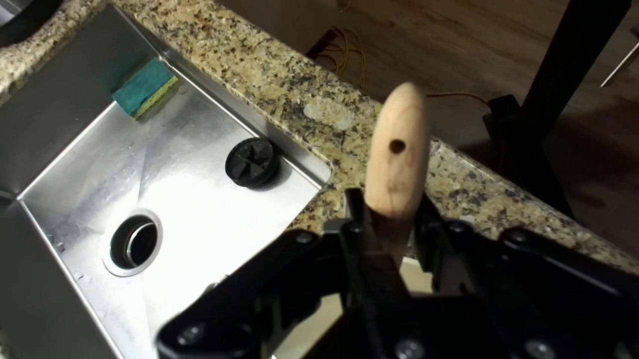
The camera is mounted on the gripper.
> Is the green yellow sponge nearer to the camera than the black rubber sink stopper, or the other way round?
The black rubber sink stopper.
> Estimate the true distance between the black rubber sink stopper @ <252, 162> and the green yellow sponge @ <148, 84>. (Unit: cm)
28.9 cm.
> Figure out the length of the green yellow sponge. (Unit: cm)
11.0 cm.
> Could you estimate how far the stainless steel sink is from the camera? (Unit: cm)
62.5 cm.
